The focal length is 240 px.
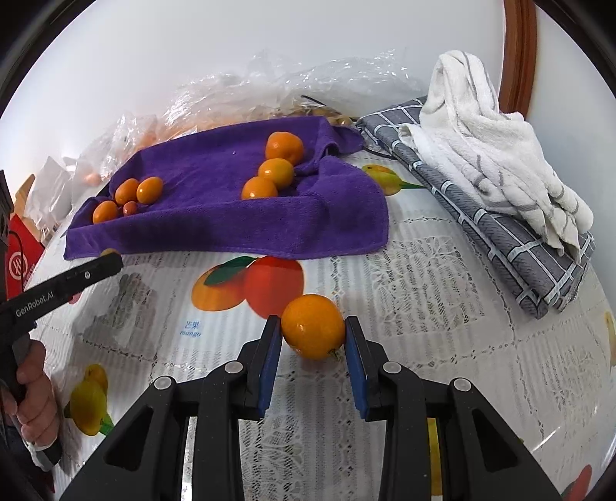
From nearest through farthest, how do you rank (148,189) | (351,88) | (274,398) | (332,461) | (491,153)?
1. (332,461)
2. (274,398)
3. (491,153)
4. (148,189)
5. (351,88)

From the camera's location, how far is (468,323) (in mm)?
127

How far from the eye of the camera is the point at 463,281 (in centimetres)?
14.7

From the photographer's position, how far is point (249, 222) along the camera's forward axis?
165 millimetres

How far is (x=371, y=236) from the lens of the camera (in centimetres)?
17.0

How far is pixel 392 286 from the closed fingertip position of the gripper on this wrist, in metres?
0.060

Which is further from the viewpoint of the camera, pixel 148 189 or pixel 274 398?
pixel 148 189

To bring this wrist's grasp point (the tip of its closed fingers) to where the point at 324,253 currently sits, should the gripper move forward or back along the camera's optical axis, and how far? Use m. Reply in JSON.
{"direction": "forward", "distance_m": 0.040}

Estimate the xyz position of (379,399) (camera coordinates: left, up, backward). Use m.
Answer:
(-0.021, -0.044, -0.064)

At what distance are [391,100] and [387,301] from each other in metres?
0.319

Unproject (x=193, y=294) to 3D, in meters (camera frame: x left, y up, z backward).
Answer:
(0.087, -0.024, -0.159)

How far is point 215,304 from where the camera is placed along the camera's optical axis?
6.00 inches

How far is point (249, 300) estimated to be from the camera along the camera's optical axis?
0.154m

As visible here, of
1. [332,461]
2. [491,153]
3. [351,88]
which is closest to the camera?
[332,461]

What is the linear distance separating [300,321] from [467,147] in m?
0.212

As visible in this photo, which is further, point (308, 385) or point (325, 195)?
point (325, 195)

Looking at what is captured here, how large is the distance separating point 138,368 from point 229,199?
17.4 cm

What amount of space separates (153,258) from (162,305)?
58 millimetres

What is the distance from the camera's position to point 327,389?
0.114m

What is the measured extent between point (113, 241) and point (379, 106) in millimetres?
403

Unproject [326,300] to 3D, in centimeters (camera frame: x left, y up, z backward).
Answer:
(-0.7, -1.8, -11.4)

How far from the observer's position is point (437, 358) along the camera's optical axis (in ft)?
0.383

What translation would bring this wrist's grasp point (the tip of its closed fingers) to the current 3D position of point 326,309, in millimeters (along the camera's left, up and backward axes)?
(-6, 15, 21)

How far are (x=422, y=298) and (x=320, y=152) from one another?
0.162 metres

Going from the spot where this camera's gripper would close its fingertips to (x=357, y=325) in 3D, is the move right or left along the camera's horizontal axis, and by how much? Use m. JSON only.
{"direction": "right", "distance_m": 0.019}

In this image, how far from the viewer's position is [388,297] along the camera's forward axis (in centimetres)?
14.7
